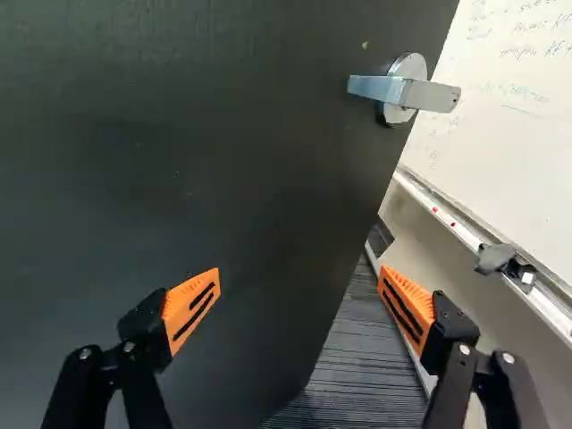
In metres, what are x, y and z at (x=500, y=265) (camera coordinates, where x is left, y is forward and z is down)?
(-0.505, 0.513, 0.099)

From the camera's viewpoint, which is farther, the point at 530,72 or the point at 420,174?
the point at 420,174

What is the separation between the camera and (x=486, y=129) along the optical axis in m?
0.700

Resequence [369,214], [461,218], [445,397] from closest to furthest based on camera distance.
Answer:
1. [445,397]
2. [369,214]
3. [461,218]

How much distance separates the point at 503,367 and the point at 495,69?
41.12 inches

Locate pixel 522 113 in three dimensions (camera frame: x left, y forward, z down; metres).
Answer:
(-0.654, 0.587, -0.319)

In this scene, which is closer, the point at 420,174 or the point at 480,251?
the point at 480,251

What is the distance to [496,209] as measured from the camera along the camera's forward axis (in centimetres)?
63.1

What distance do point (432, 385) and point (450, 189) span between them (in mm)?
791

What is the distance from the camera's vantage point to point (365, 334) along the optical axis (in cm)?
107.7

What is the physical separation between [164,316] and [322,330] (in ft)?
1.799

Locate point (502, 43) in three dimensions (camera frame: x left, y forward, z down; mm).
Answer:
(-719, 696, -626)

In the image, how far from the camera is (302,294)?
41.0 cm

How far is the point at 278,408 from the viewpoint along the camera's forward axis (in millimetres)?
760

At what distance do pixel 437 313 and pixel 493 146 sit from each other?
0.834 meters

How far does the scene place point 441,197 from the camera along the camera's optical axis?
853mm

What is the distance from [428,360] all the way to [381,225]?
196.2 cm

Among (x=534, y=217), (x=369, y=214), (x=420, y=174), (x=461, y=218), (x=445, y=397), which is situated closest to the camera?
(x=445, y=397)

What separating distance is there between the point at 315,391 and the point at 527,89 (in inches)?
48.02

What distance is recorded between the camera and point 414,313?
5.07 inches

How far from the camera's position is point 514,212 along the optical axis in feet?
1.903

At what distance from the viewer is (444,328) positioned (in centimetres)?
11.3

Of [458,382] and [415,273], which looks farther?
[415,273]
